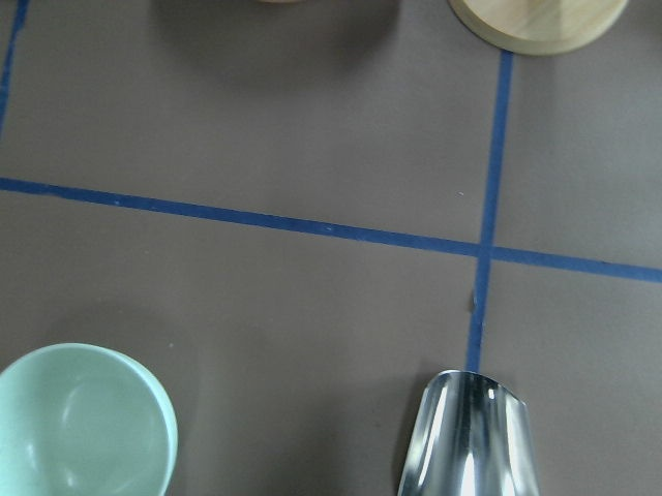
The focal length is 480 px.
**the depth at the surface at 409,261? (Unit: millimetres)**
363

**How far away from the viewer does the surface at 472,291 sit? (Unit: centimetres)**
35.9

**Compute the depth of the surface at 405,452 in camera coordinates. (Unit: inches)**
13.8

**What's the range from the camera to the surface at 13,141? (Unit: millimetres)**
387

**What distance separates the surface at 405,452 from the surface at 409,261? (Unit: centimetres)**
14.0

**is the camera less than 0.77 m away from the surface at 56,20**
yep

